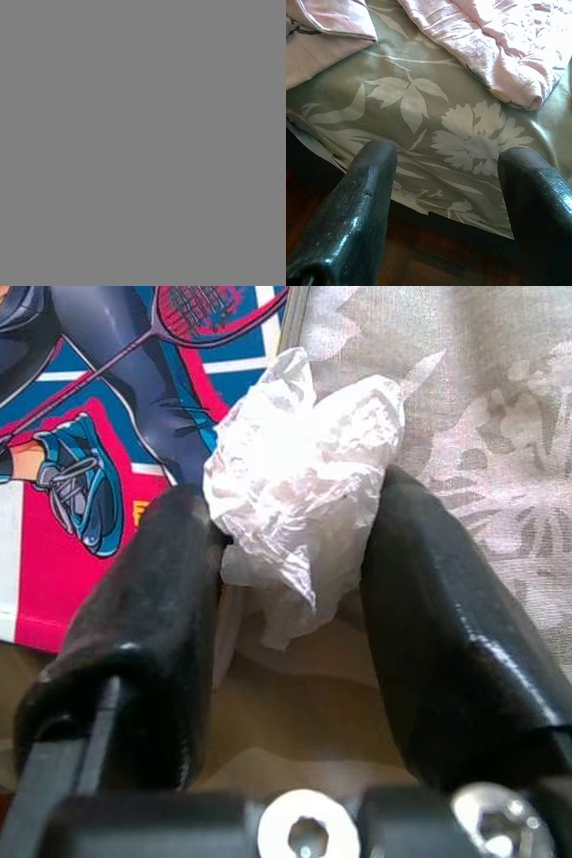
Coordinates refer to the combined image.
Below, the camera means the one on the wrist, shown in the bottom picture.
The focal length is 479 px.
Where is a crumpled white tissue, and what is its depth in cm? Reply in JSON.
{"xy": [299, 481], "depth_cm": 7.7}
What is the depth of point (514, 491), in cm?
9.0
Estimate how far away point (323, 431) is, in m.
0.09
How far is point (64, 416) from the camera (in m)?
0.12
